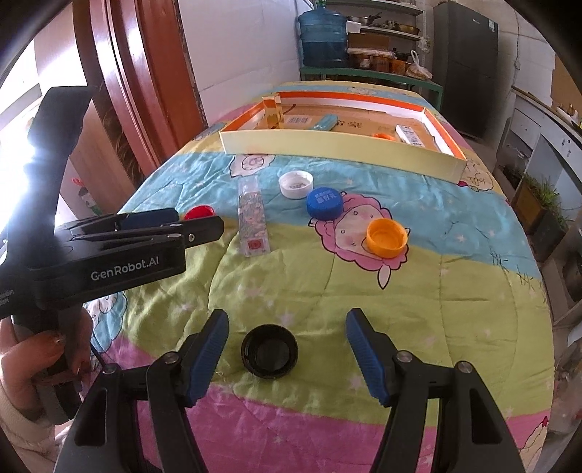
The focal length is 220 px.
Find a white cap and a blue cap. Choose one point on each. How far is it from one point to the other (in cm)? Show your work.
White cap: pixel (295, 184), depth ≈ 20.0 cm
Blue cap: pixel (324, 201), depth ≈ 17.3 cm
Gap in the image plane ≈ 3.1 cm
Depth gap = 20.0 − 17.3 = 2.7 cm
Straight-line distance = √(gap in the image plane² + depth gap²) = √(3.1² + 2.7²) = 4.1 cm
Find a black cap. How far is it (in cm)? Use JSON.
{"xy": [269, 350], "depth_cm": 11.6}
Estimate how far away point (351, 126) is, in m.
0.288
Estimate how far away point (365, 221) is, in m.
0.172
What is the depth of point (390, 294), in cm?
13.2
